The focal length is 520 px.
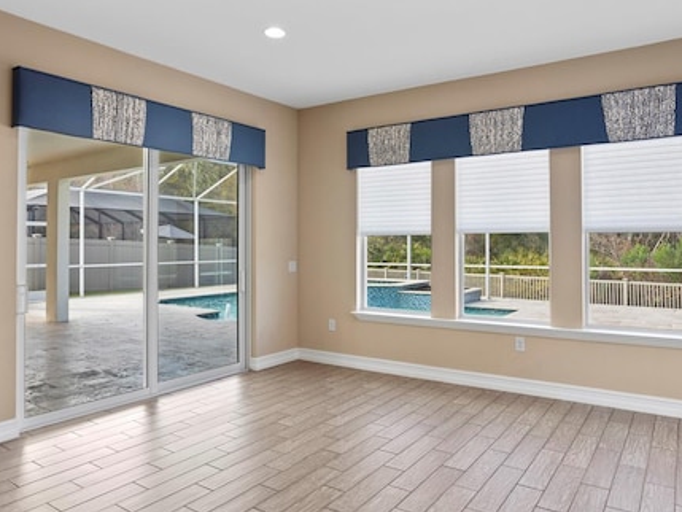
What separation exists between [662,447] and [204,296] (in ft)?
13.5

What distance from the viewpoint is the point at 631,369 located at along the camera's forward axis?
4.25 m

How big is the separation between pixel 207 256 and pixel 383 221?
74.7 inches

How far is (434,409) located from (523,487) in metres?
1.40

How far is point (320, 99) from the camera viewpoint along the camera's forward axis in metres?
5.76

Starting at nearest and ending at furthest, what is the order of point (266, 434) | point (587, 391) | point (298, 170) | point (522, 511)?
point (522, 511) → point (266, 434) → point (587, 391) → point (298, 170)

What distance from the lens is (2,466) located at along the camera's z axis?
10.5 ft

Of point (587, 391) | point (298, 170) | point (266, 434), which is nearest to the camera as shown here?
point (266, 434)

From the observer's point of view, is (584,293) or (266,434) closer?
(266,434)

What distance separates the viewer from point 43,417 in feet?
12.8

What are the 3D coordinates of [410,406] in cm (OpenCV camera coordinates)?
(59, 127, 441)

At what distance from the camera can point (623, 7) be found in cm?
349

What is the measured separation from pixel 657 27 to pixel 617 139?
0.85 meters

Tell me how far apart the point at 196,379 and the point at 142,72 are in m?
2.87

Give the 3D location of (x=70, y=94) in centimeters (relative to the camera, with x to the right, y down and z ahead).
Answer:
(-203, -121, 386)

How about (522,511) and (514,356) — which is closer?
(522,511)

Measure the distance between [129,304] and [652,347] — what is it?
14.4 feet

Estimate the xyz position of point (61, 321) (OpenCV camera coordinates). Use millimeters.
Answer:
(-2239, 526, 4161)

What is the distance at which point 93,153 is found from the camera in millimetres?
4255

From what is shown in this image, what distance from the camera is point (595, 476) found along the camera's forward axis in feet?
10.1

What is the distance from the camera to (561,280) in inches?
180

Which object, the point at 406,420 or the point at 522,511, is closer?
the point at 522,511

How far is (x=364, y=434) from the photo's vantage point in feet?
12.3
